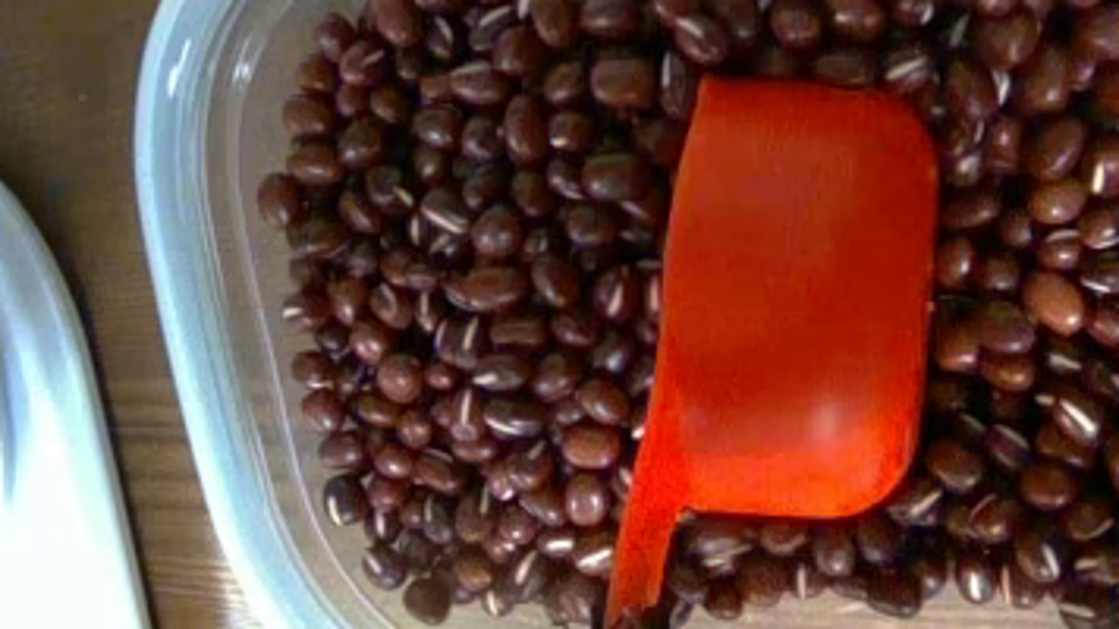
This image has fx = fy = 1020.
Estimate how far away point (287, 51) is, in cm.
13.6
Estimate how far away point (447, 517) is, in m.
0.15
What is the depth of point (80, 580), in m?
0.26
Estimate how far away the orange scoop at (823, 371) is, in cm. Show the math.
Physical size ≈ 2.9 cm
Endpoints: (659, 345), (919, 387)
Size in pixels = √((919 − 659)² + (387 − 345)²) = 263 px
Depth = focal length × physical size ÷ size in pixels = 1020 × 2.9 ÷ 263 = 11.2 cm
